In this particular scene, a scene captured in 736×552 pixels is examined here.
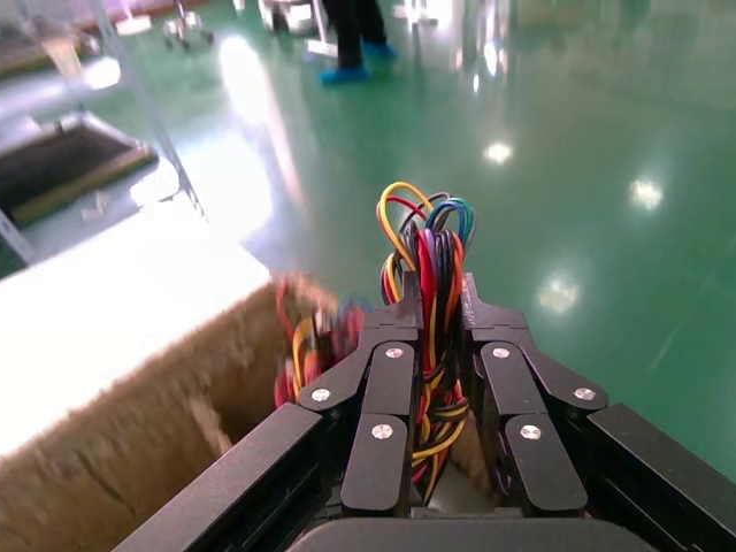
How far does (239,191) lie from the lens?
7.582 ft

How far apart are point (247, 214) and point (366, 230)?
0.557 metres

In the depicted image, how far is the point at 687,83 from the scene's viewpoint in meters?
2.338

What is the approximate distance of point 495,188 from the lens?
6.489 feet

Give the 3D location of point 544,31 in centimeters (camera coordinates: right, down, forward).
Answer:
(115.4, -159.6, 319.6)

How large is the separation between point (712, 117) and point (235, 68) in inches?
117.84

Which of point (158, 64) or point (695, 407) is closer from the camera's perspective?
point (695, 407)

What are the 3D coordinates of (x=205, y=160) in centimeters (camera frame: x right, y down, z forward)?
(-82.1, -58.7, 262.3)

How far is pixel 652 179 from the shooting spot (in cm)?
180.9

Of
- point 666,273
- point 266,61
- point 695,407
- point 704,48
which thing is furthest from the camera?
point 266,61

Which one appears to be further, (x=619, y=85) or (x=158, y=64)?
(x=158, y=64)

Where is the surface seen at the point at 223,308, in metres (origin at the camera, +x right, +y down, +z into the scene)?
(-0.084, 0.019, 0.303)

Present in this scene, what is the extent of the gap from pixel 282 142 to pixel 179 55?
7.020 feet

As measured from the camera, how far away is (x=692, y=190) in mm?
1715

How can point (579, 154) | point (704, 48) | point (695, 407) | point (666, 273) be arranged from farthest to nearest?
point (704, 48)
point (579, 154)
point (666, 273)
point (695, 407)

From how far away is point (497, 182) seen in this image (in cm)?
200.3

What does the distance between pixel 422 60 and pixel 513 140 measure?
3.964 ft

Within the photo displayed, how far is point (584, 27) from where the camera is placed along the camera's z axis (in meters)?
3.179

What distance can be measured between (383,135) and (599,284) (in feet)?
4.526

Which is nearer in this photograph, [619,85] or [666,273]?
[666,273]

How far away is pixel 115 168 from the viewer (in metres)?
1.609

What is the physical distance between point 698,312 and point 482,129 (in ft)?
4.416

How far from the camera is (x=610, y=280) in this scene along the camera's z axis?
4.903 ft
